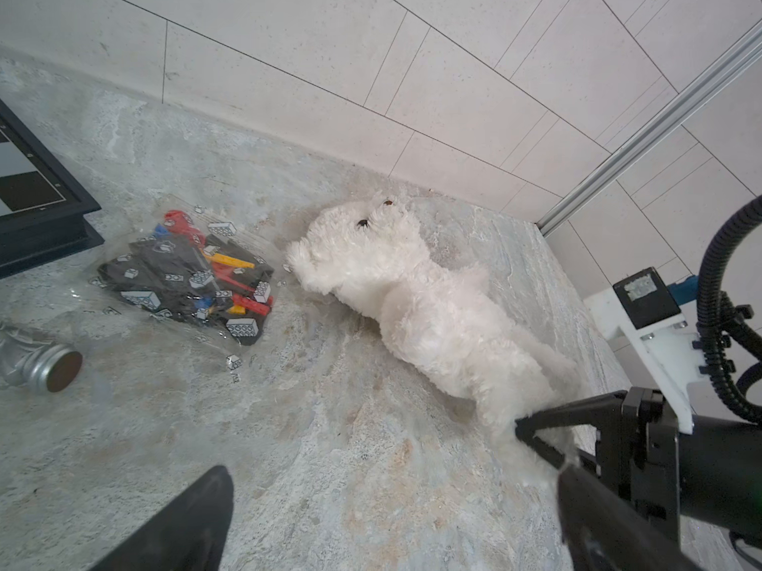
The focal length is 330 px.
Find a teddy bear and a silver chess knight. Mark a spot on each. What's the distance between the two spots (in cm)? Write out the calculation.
Teddy bear: at (424, 304), depth: about 29.5 cm
Silver chess knight: at (17, 355), depth: about 19.1 cm
Difference in the image plane: about 24.2 cm
Depth difference = 29.5 - 19.1 = 10.4 cm
Total distance = sqrt(difference in the image plane^2 + depth difference^2) = sqrt(24.2^2 + 10.4^2) = 26.3 cm
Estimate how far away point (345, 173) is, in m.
0.494
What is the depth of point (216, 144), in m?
0.390
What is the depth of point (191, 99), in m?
0.412
